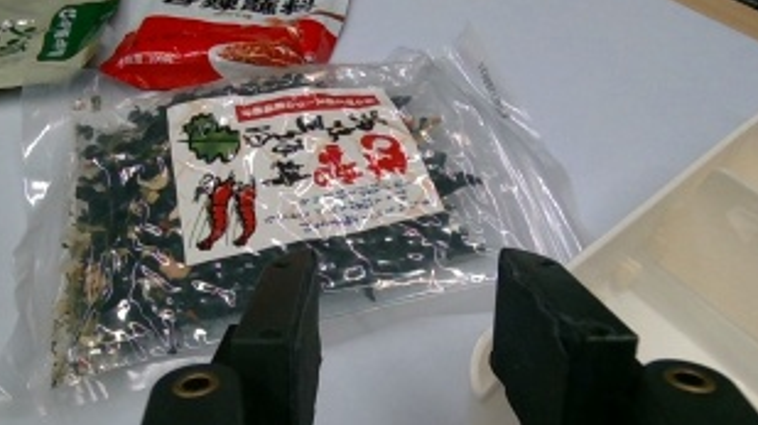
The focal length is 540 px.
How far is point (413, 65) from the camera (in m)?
0.331
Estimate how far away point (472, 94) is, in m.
0.326
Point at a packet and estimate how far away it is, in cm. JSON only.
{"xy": [246, 15], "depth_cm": 36.8}
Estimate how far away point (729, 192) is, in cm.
20.8
